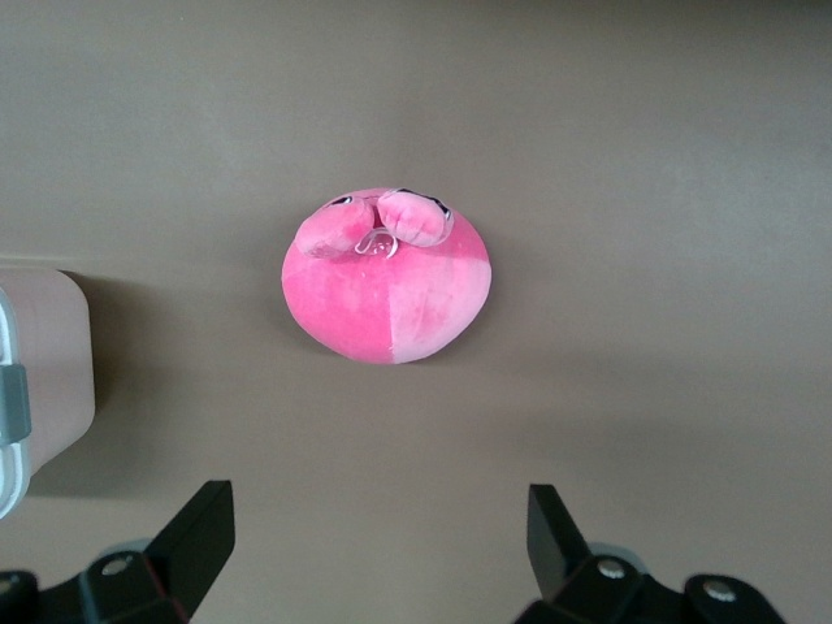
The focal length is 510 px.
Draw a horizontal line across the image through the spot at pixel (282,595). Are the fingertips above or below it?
above
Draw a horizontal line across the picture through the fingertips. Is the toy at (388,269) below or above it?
above
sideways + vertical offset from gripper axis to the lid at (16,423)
31.3cm left, 5.6cm down
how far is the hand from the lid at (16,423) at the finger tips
roughly 39.7cm
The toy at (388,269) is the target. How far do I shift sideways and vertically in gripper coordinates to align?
1.2cm left, 6.7cm up
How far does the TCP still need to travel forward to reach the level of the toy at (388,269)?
roughly 24.8cm
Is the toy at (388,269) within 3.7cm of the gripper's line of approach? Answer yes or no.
no
